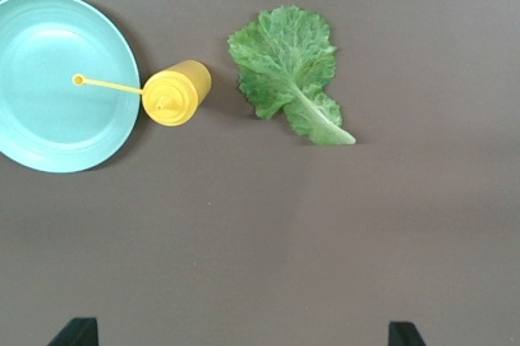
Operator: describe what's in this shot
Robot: A turquoise plate, a yellow squeeze bottle with its cap strap resting over the plate, and a green lettuce leaf lie on a plain brownish-grey surface, with two dark gripper tips at the bottom edge.
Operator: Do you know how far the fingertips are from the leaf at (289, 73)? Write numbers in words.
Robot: Forty centimetres
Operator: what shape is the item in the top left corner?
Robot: round, partly cut off
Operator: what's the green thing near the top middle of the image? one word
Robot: Lettuce
